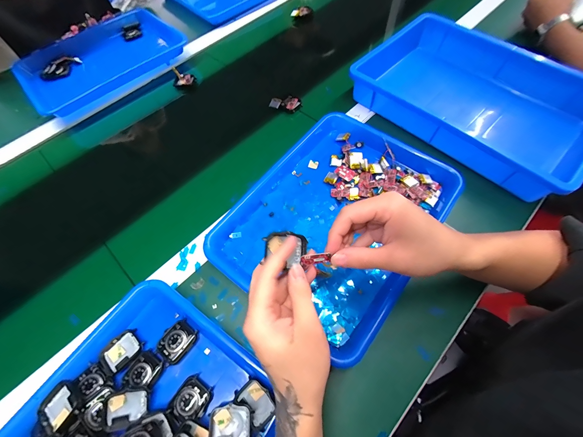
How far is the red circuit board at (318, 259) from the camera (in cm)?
24.8
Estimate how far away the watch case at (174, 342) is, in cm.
31.3
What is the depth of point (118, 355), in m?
0.307
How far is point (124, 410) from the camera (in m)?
0.269
